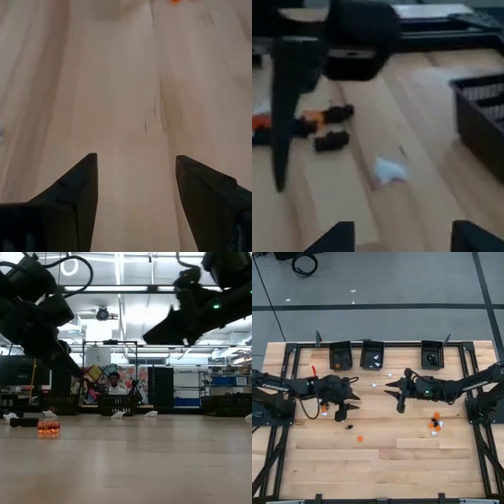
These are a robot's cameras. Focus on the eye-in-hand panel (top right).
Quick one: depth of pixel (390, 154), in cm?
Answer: Around 39.5 centimetres.
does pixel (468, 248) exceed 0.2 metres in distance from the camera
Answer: no
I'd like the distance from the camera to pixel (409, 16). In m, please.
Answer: The camera is 0.655 metres from pixel (409, 16).
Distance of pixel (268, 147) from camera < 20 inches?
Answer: yes
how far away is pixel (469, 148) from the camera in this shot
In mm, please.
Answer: It's 410 millimetres away.
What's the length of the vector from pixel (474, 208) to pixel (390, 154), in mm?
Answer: Estimated: 92 millimetres.
